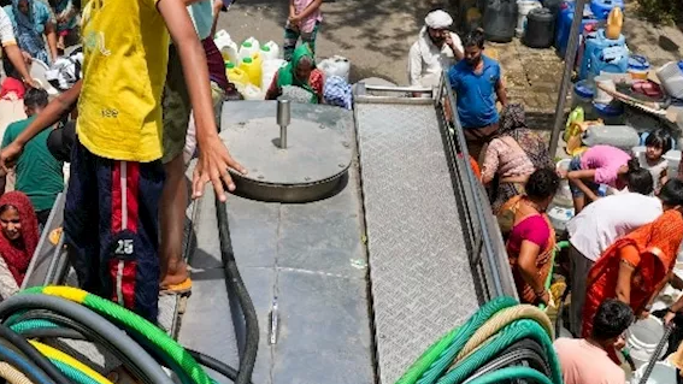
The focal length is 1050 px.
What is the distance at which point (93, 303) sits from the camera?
2.77 metres

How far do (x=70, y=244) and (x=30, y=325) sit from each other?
104cm

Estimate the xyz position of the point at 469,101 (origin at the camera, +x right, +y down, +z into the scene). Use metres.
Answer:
(1.01, -0.71, 8.41)

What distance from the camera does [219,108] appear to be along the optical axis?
17.6ft

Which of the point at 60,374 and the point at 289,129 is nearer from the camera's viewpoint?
the point at 60,374

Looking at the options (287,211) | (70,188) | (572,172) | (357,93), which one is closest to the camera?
(70,188)

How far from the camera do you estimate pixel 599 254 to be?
6887 mm

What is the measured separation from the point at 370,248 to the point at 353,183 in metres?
0.74

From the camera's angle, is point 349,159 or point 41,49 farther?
point 41,49

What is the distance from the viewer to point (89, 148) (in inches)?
134

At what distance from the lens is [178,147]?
3.75 m

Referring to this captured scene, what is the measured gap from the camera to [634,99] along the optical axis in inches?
415

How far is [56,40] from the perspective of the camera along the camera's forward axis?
10457 mm

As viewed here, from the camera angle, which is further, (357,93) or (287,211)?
(357,93)

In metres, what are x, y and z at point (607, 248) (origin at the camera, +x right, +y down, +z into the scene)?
(1.69, 0.36, 6.70)

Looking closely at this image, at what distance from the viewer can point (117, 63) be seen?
332cm

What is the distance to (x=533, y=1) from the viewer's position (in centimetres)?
1363

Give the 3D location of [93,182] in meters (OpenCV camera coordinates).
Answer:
(-0.86, -0.03, 3.61)

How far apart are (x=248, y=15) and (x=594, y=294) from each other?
8.13 meters

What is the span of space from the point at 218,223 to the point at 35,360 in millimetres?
1580

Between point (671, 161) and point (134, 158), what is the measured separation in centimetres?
641

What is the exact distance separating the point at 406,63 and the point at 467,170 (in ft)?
25.6

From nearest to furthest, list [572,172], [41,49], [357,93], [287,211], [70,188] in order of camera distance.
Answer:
[70,188] → [287,211] → [357,93] → [572,172] → [41,49]
